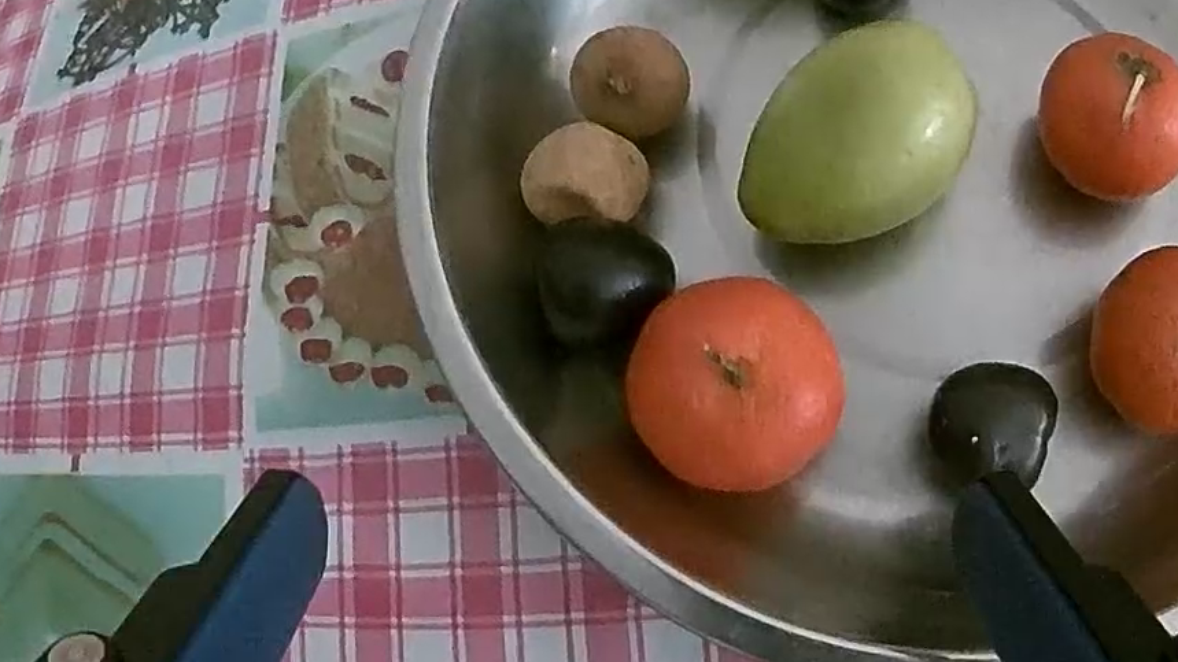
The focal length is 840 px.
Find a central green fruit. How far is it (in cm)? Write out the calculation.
Location: (861, 133)
Endpoints: (810, 54), (896, 227)
Apparent size = sqrt((896 - 810)^2 + (227 - 54)^2) = 193 px
Physical size ≈ 3.8 cm
Depth = focal length * physical size / apparent size = 840 * 3.8 / 193 = 16.5 cm
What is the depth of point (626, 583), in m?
0.133
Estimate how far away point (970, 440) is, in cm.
14.5
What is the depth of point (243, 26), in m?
0.239
